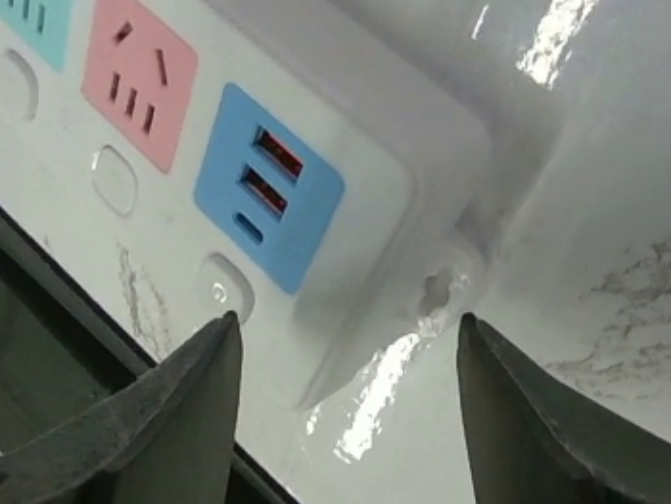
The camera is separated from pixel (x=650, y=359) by 145 millimeters.
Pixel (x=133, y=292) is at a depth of 261 millimeters.
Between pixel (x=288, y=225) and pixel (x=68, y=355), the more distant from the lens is pixel (x=68, y=355).
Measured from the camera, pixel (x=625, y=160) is 134 millimeters away.
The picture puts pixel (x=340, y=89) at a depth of 137 millimeters.
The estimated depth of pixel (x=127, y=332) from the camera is 277 millimeters.
